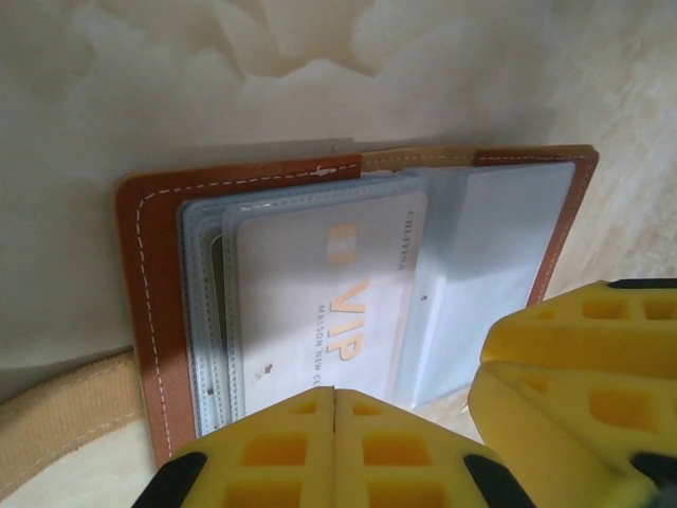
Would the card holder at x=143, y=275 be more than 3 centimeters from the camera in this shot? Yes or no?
yes

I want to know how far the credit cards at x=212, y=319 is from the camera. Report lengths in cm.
9.6 centimeters

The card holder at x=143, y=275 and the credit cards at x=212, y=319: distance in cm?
1.9 centimeters

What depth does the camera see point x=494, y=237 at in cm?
13.6 centimeters

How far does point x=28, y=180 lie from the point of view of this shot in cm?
7.0 centimeters

